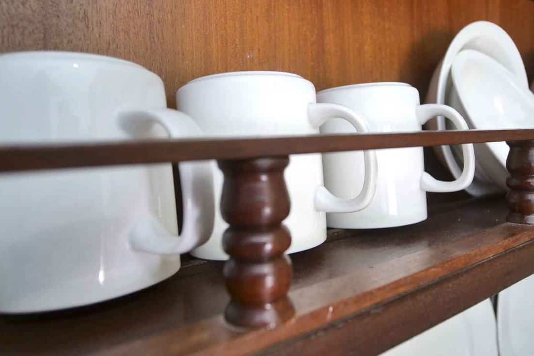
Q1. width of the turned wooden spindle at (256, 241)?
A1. Approximately 2.4 cm

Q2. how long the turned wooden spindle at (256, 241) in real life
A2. Approximately 6.1 cm

